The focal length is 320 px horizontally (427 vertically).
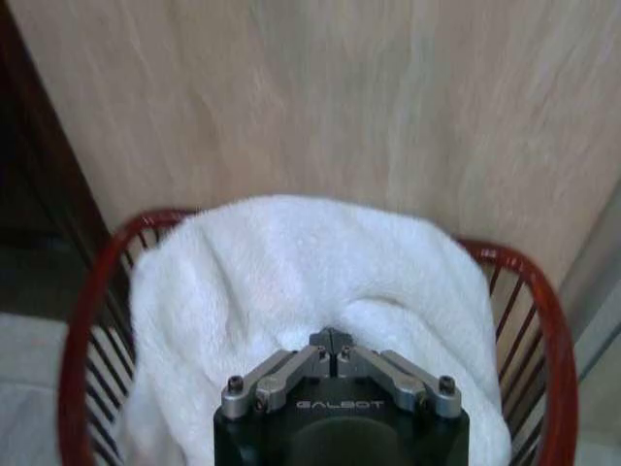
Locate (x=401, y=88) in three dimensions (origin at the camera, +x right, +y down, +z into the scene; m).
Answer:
(0.066, -0.084, 0.232)

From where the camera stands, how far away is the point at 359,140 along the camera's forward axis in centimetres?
25.7

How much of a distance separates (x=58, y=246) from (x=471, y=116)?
2.179ft

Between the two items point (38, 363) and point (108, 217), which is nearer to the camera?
point (108, 217)

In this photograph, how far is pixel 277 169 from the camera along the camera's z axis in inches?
11.15

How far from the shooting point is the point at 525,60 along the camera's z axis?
21.0 cm

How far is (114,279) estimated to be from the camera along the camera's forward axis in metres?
0.296

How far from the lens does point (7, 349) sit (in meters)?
0.649

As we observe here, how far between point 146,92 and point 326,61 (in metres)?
0.157

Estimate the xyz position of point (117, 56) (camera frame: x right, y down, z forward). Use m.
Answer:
(-0.160, -0.112, 0.254)

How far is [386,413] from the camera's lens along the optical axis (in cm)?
12.8

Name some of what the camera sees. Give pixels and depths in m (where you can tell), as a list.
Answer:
- white towel (291,272)
- hamper (89,302): 0.268 m

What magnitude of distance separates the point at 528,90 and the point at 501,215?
0.082 metres

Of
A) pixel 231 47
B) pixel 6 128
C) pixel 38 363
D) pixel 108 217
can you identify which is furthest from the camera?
pixel 38 363

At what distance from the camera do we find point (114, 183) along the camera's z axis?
0.323 meters

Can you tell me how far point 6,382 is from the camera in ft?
2.005

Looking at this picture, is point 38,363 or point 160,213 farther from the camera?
point 38,363

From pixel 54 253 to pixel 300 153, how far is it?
55.6cm
